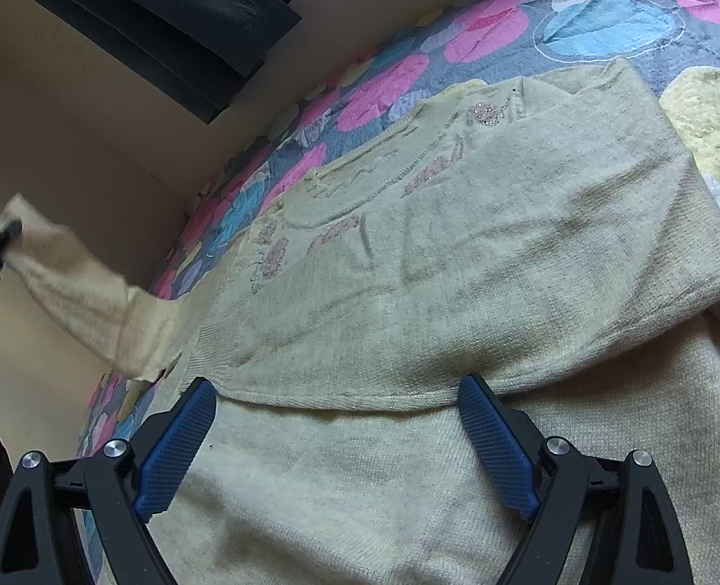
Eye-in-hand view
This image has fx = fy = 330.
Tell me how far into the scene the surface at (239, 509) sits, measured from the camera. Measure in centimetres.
12.3 cm
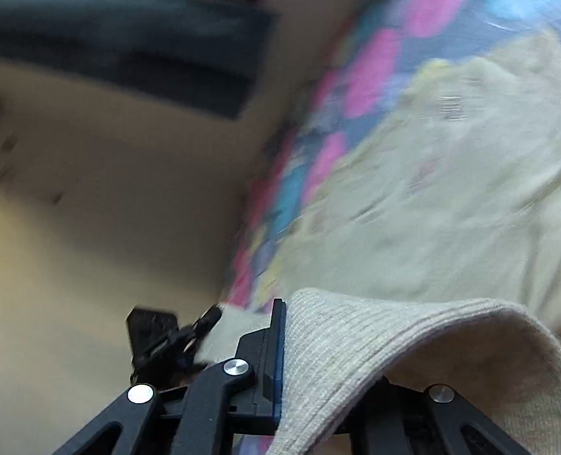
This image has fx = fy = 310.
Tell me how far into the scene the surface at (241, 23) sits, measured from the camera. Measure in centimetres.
60.7 cm
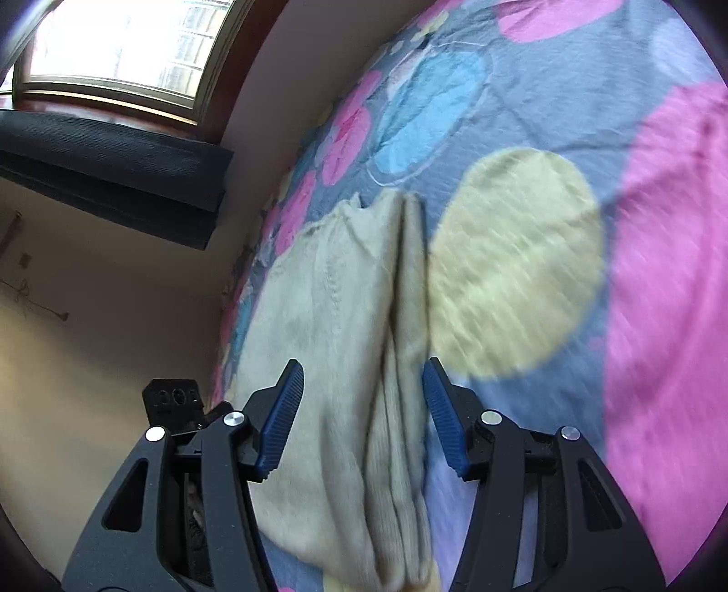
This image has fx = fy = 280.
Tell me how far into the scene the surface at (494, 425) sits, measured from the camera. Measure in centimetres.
7.0 cm
